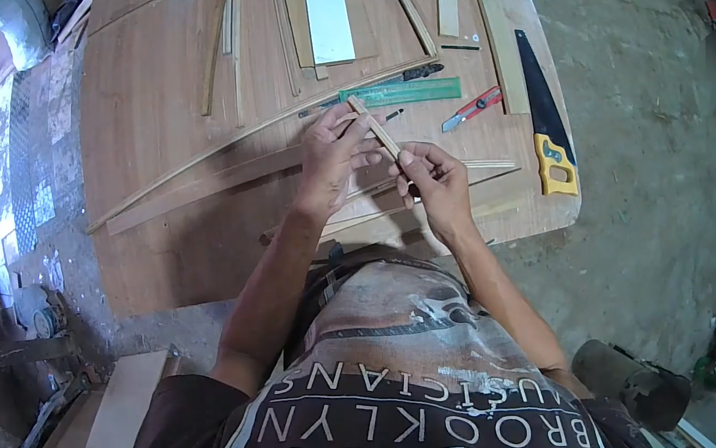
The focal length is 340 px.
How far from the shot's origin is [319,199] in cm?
39.1

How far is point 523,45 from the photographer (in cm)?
64.7

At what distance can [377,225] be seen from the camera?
649mm

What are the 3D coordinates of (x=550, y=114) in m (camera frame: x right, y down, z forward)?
(0.440, -0.259, 0.655)

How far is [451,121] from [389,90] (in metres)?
0.144

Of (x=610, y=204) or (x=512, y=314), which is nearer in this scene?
(x=512, y=314)

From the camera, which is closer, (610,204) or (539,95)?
(539,95)

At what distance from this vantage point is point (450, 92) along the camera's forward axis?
65.1 centimetres

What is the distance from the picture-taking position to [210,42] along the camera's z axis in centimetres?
63.1

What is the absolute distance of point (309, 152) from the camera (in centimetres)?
39.6

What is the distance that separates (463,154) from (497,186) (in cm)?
9.9

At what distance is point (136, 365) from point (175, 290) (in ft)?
3.609

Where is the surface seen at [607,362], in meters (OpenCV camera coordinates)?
(1.337, 0.741, 1.324)

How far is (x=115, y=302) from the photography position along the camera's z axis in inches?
26.18

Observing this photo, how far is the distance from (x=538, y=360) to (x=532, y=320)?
5.9 cm

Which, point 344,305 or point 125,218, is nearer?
point 344,305

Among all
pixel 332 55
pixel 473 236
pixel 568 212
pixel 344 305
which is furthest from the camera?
pixel 568 212

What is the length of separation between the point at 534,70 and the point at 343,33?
448mm

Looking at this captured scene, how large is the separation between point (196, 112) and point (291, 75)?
0.750 ft

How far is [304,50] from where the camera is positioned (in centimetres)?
62.9

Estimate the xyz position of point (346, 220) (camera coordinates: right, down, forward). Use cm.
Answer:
(-2.3, -0.8, 67.2)

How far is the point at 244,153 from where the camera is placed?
0.662m

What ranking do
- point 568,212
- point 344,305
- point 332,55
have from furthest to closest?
point 568,212 > point 332,55 > point 344,305
